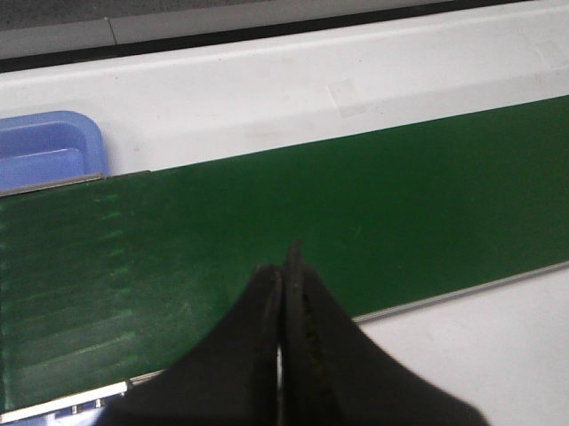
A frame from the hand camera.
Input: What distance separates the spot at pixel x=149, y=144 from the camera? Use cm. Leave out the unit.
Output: 42.5
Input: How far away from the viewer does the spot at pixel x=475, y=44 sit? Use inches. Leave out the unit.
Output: 20.8
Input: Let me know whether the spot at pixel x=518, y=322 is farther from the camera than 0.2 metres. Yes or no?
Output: Yes
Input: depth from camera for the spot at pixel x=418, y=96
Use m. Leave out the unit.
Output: 0.487
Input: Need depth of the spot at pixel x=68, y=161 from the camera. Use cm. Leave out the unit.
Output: 40.5
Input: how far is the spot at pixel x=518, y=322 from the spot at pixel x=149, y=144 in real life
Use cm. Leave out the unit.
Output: 37.7
